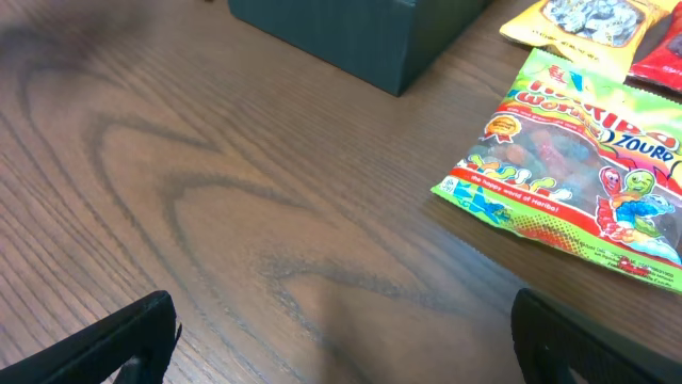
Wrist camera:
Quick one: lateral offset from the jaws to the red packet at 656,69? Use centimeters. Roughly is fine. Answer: The lateral move that lines the hand up with the red packet at 656,69 is 26 cm right.
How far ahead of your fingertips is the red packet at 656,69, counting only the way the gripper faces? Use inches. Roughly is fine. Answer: The red packet at 656,69 lies ahead of the gripper tips, along the gripper axis, by 9 in.
